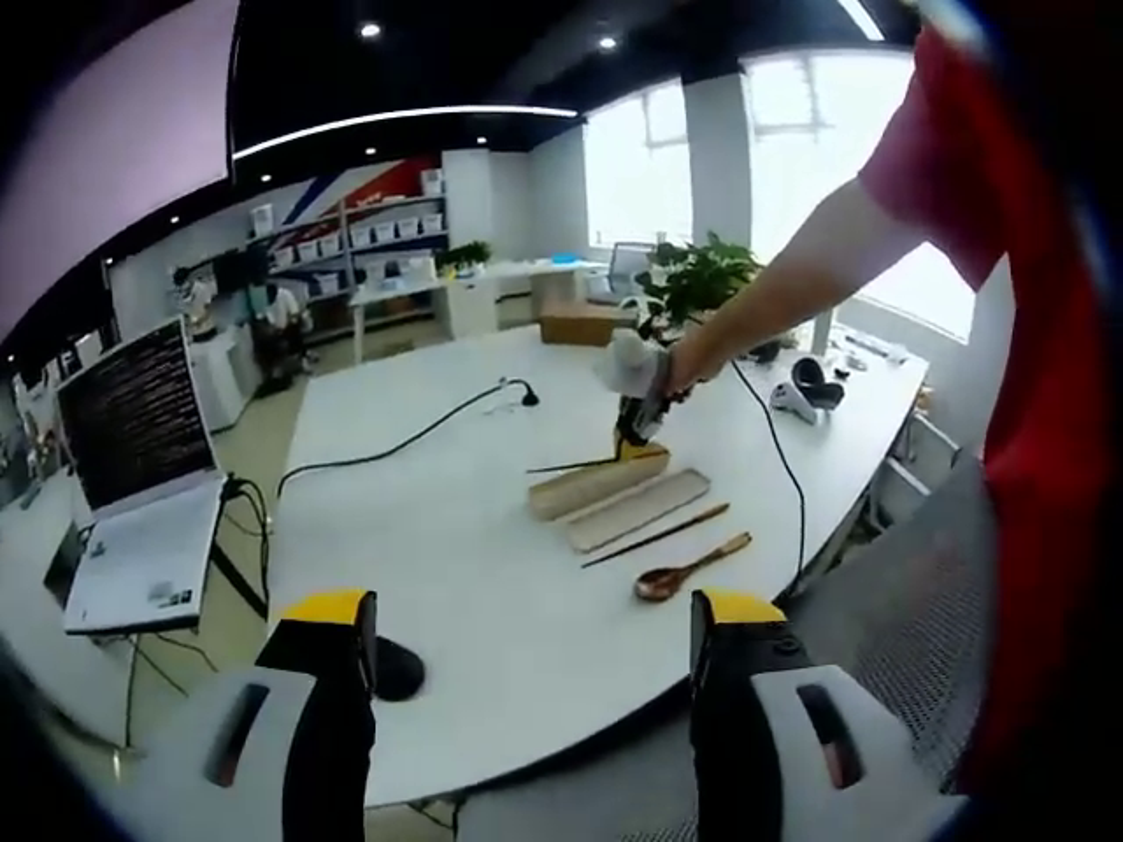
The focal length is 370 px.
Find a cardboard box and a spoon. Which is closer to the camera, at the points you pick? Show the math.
Cardboard box: pixel (571, 323), depth ≈ 114.2 cm
Spoon: pixel (660, 583), depth ≈ 36.5 cm
Compare the depths: 36.5 < 114.2
Closer: spoon
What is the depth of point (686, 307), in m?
1.090
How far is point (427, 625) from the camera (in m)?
0.344
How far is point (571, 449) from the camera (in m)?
0.624
